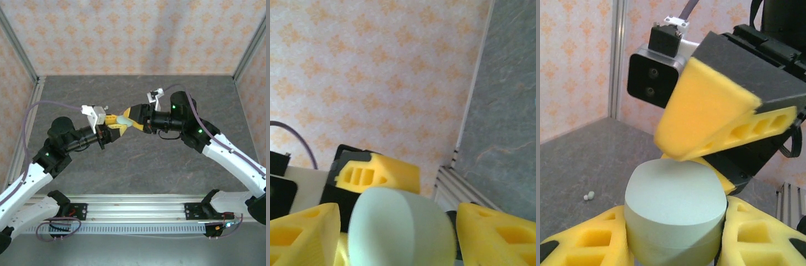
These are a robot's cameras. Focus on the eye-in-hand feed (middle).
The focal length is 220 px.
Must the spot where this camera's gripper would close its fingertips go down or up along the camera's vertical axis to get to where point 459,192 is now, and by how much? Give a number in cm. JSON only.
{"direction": "down", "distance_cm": 14.0}

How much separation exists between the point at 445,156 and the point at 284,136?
1.737 ft

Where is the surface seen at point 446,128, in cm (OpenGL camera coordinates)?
(15.3, 1.6, -75.7)

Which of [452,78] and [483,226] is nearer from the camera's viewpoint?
[483,226]

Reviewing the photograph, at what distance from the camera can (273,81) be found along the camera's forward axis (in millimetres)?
579

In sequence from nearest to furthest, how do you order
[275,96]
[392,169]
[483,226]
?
1. [483,226]
2. [392,169]
3. [275,96]

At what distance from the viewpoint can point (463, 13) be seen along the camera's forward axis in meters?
0.68

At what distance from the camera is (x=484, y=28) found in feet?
2.32

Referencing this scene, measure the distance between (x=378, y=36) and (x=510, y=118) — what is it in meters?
0.42

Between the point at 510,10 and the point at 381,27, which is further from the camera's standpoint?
the point at 381,27

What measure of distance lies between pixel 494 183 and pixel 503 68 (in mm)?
284

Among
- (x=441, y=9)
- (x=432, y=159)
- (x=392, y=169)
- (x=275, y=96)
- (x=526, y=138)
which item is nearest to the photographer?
(x=392, y=169)

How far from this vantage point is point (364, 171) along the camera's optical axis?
134mm

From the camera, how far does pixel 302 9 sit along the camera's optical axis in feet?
1.83

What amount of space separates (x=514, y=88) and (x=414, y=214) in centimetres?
50.4

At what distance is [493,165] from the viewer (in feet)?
1.74

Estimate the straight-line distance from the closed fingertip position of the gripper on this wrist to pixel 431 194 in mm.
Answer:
745

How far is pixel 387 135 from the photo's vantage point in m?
0.70

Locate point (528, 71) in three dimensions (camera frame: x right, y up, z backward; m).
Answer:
(0.268, 0.132, -0.464)

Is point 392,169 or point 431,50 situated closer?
point 392,169

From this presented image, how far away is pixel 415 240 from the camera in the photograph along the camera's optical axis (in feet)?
0.24

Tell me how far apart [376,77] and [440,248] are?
617mm

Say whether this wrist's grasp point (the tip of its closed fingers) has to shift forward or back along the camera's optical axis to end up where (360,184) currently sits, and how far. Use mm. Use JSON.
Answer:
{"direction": "forward", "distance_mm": 40}

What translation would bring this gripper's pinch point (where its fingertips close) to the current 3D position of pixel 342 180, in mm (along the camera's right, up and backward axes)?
(-40, 2, -55)

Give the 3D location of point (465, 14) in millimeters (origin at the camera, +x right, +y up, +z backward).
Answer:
(196, 374, -679)

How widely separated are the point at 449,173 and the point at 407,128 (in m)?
0.20

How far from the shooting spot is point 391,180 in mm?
114
